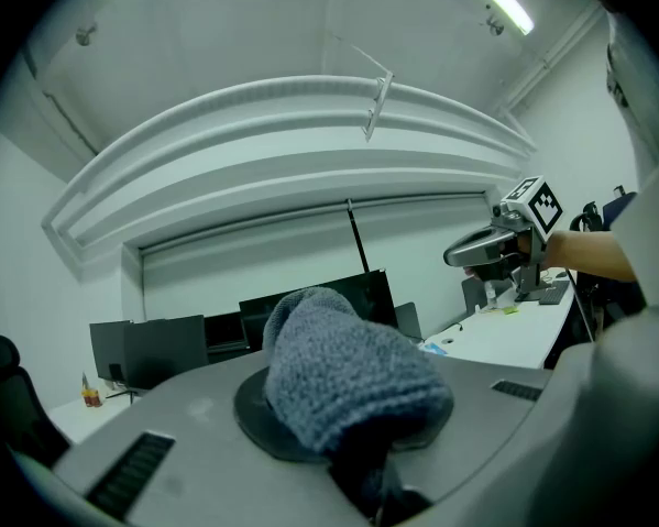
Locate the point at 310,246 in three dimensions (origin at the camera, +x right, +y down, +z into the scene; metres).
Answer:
(-0.125, -0.110, 1.104)

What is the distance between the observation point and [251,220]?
105.5cm

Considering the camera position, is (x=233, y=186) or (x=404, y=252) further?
(x=404, y=252)

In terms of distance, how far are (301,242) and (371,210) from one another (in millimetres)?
577

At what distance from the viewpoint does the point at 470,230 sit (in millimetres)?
1296

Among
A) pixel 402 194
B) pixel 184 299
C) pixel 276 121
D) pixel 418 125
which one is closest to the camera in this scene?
pixel 276 121

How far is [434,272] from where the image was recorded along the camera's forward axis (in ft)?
3.81

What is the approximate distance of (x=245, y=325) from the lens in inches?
22.90

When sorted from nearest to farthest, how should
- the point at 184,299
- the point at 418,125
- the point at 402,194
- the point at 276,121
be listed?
the point at 276,121 < the point at 418,125 < the point at 184,299 < the point at 402,194

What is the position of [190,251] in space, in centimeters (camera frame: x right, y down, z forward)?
(-99.1, -7.7, 99.6)

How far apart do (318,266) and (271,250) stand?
33.3 cm

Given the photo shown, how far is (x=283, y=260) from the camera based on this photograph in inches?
41.98

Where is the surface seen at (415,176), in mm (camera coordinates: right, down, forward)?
(648, -656, 1079)

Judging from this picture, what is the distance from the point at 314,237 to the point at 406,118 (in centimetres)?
96.5

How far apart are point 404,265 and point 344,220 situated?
545mm

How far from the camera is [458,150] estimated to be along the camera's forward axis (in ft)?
3.55

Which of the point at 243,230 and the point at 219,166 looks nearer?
the point at 219,166

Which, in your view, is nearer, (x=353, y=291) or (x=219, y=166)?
(x=353, y=291)

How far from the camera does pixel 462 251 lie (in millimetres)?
193

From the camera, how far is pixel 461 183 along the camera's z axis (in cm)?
116.7

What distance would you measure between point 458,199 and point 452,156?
45.6cm

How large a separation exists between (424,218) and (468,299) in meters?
0.73

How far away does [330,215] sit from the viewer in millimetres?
1165
